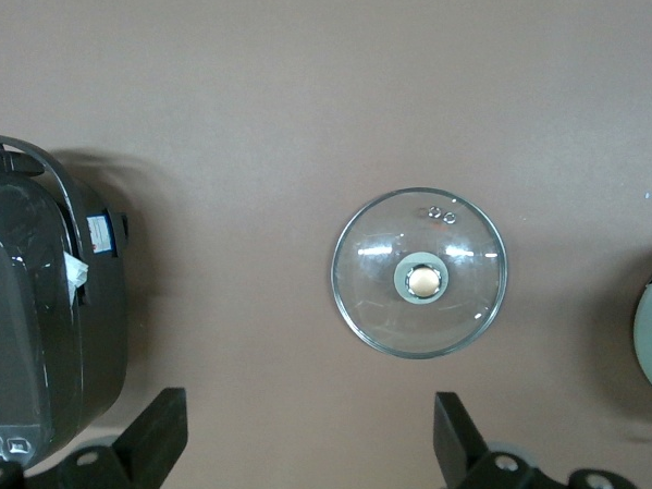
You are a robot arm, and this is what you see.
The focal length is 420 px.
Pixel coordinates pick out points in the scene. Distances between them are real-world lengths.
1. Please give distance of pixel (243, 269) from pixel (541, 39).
The segment joining pixel (243, 269) and pixel (541, 39) has a length of 499 millimeters.
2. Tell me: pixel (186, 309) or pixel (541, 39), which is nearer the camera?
Between pixel (186, 309) and pixel (541, 39), the lens is nearest to pixel (541, 39).
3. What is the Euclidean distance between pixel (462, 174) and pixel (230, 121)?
The Euclidean distance from pixel (462, 174) to pixel (230, 121) measures 323 millimeters.
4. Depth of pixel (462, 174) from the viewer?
The estimated depth of pixel (462, 174) from the camera is 563 millimeters.
